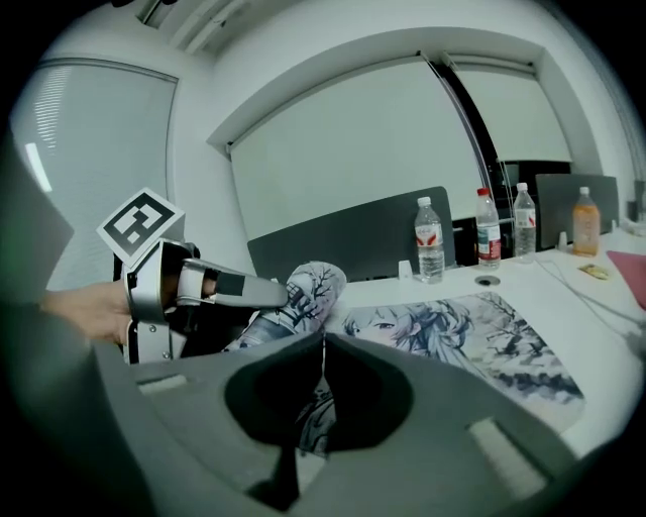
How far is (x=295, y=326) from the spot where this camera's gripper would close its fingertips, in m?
0.050

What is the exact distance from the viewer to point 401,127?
48.7 cm

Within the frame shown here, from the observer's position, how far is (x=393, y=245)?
44.5 centimetres

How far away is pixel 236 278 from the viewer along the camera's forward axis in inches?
4.87

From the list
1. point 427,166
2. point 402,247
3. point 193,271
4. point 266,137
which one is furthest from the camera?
point 266,137

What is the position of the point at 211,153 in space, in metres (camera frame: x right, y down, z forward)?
(-0.753, -0.685, 0.771)

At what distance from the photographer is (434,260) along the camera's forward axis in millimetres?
348

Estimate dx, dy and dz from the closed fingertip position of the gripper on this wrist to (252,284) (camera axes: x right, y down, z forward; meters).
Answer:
(-0.059, -0.027, 0.026)

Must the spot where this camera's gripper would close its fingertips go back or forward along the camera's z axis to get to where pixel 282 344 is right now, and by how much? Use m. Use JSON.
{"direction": "back", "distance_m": 0.023}

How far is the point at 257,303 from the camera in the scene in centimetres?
13.1

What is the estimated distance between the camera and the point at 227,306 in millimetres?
115

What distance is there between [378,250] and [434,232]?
179mm

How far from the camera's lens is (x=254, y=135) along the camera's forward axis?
75.1 centimetres

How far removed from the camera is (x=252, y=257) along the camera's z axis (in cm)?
70.0

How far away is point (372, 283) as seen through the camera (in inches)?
19.38

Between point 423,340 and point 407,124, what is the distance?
0.766 metres

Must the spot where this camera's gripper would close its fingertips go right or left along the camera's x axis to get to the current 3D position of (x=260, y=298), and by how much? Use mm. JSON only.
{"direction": "left", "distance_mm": 52}

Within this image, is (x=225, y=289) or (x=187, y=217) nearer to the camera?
(x=225, y=289)

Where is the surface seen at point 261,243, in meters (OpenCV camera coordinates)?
(-0.276, -0.054, 0.652)

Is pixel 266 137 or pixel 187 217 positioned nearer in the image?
pixel 187 217

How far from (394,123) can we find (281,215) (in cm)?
70.2

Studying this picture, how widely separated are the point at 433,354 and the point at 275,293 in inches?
9.21

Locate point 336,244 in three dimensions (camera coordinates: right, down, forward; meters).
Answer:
(0.044, -0.038, 0.517)

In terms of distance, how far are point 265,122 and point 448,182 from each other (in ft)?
3.307

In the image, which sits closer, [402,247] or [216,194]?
[402,247]

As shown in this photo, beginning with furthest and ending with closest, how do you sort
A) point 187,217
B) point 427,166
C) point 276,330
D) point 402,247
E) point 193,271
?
point 187,217
point 427,166
point 402,247
point 276,330
point 193,271

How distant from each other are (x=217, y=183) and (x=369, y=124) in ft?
3.084
